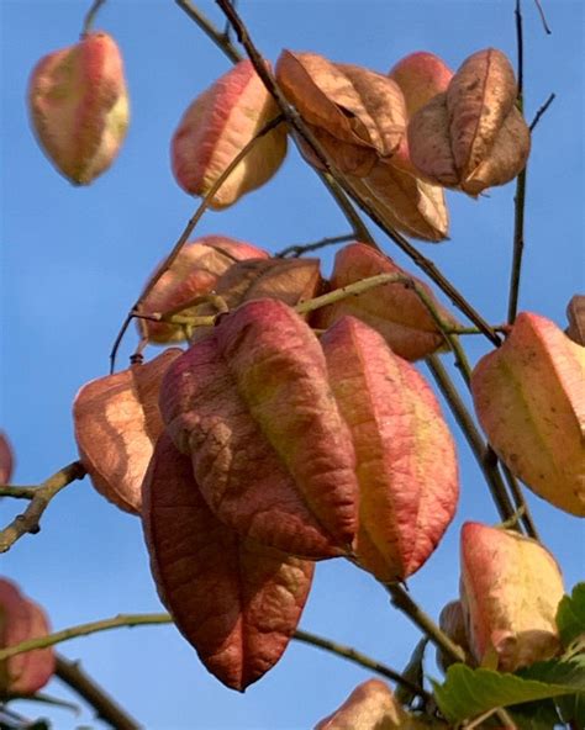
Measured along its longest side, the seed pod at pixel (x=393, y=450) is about 4.2cm.
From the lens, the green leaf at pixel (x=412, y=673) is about 44.3cm away.
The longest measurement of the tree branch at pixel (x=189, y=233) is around 6.4cm.
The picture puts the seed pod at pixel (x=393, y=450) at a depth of 33.7cm.
